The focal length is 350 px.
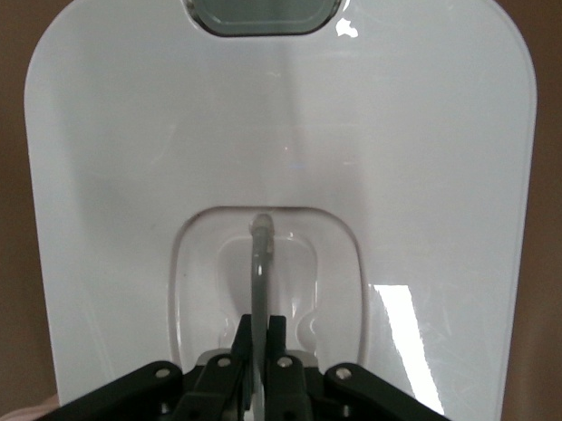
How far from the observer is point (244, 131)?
0.509 feet

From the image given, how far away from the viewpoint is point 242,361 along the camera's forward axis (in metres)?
0.121

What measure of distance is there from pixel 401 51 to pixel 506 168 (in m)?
0.067

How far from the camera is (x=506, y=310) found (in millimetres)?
158

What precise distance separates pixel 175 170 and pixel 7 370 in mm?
465

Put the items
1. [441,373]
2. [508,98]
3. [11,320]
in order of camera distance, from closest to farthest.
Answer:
[508,98] < [441,373] < [11,320]

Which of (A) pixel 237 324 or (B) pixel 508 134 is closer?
(B) pixel 508 134

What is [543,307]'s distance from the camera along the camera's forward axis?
1.360 ft

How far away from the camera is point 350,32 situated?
14.4 centimetres

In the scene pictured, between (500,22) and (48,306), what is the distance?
24.6cm

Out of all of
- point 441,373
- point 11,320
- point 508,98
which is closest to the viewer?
point 508,98

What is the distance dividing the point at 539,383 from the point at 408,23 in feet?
1.610

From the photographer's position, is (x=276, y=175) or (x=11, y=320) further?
(x=11, y=320)

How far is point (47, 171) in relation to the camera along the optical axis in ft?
0.552

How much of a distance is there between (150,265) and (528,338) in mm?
462

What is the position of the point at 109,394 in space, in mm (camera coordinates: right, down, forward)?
(-49, 53, 100)

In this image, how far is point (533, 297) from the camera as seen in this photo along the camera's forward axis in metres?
0.412

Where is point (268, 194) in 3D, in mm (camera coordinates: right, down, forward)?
(-6, -7, 159)

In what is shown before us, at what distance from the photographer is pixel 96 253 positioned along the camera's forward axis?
0.565 ft

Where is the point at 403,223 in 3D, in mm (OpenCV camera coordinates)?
(55, 6, 156)

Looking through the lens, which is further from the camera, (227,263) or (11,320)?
(11,320)

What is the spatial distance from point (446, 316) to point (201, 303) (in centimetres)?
11.7

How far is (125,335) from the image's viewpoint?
0.585 feet
